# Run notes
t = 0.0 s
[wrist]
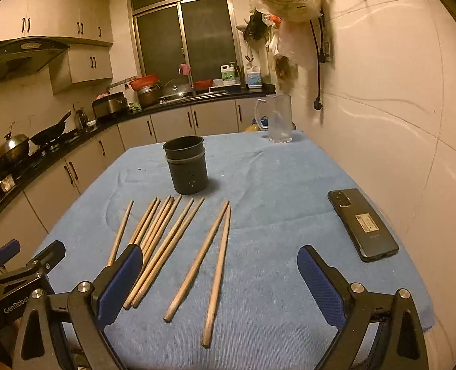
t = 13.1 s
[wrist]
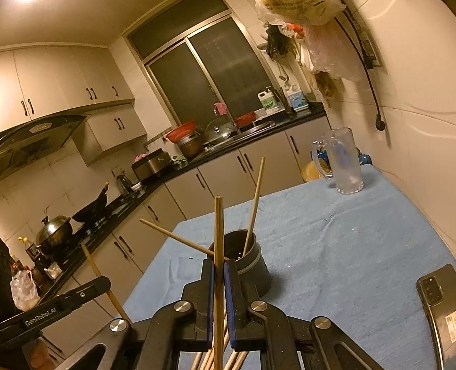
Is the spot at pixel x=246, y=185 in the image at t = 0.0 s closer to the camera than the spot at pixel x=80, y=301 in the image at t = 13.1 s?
no
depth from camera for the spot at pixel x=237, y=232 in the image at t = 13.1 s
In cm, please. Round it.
approx. 34 centimetres
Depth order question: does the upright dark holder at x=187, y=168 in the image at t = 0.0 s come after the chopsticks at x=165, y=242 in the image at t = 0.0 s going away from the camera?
yes
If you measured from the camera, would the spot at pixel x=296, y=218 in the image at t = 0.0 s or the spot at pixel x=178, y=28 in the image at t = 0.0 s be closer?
the spot at pixel x=296, y=218 in the image at t = 0.0 s
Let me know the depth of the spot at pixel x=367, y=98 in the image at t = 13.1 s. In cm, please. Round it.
approx. 58 centimetres
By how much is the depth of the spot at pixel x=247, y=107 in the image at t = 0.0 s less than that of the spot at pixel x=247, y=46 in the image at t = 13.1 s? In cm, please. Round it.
23 centimetres
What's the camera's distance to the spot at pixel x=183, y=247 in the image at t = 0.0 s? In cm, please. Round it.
approx. 27 centimetres
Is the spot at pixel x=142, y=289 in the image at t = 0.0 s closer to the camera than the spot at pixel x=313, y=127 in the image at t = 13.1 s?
yes
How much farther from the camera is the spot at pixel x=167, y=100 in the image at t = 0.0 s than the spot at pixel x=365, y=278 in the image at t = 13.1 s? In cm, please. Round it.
165 centimetres
